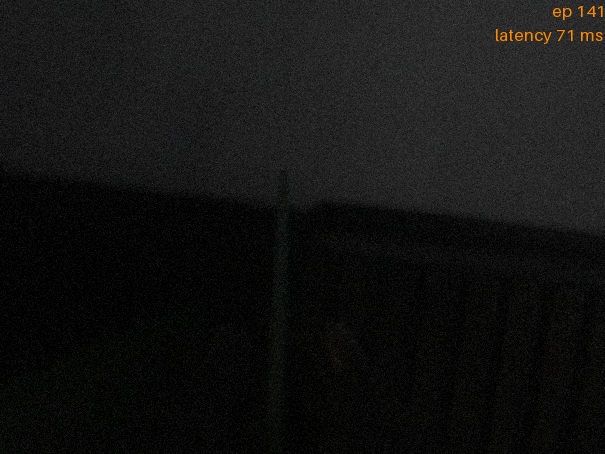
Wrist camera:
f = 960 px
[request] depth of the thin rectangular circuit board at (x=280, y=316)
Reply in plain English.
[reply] The thin rectangular circuit board at (x=280, y=316) is at a depth of 13 centimetres.
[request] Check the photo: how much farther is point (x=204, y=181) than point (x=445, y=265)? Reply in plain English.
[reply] The distance from the camera to point (x=204, y=181) exceeds that to point (x=445, y=265) by 3 centimetres.
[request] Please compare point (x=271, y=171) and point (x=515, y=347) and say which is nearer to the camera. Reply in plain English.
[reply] Comparing point (x=271, y=171) with point (x=515, y=347), the nearer to the camera is point (x=515, y=347).
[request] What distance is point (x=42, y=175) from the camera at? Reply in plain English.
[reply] Point (x=42, y=175) appears at a camera distance of 26 centimetres.
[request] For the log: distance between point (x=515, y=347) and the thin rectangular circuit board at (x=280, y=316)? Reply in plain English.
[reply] The vector from point (x=515, y=347) to the thin rectangular circuit board at (x=280, y=316) has a length of 11 centimetres.
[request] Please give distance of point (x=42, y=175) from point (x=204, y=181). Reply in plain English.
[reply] Point (x=204, y=181) lies at a distance from point (x=42, y=175) of about 4 centimetres.
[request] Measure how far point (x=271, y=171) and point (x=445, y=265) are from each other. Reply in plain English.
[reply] distance from point (x=271, y=171) to point (x=445, y=265) is roughly 6 centimetres
